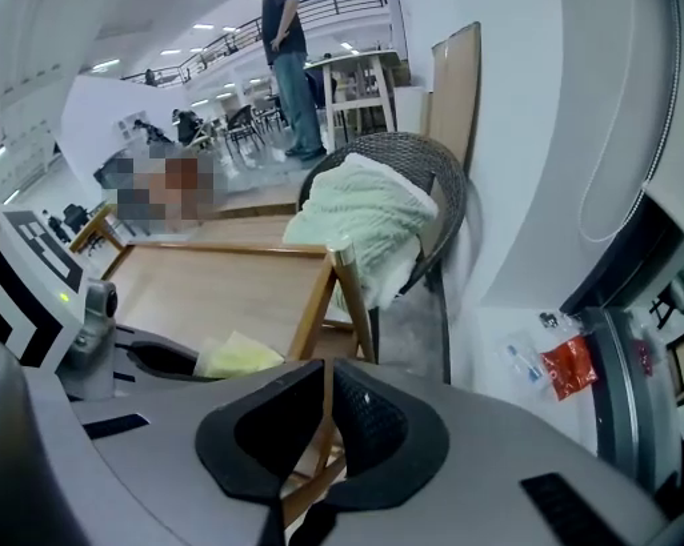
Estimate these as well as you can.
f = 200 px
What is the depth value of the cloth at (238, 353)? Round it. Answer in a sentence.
The cloth at (238, 353) sits 14 centimetres from the camera.
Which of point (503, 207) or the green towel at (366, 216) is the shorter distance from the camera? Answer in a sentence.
Of point (503, 207) and the green towel at (366, 216), the one in front from the camera's view is point (503, 207).
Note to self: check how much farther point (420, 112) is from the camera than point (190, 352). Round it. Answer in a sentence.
Subtracting the depth of point (190, 352) from that of point (420, 112) gives 89 centimetres.
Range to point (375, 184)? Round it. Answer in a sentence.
Relative to the camera, point (375, 184) sits at a depth of 54 centimetres.
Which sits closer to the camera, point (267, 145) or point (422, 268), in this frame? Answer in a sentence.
Checking point (267, 145) against point (422, 268), the one with less depth is point (422, 268).
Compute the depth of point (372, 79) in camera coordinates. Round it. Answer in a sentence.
The camera is separated from point (372, 79) by 182 centimetres.
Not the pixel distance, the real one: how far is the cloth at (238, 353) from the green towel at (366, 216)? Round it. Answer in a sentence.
The green towel at (366, 216) lies at a distance from the cloth at (238, 353) of about 41 centimetres.
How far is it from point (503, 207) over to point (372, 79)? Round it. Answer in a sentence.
The real-world distance between point (503, 207) and point (372, 79) is approximately 266 centimetres.
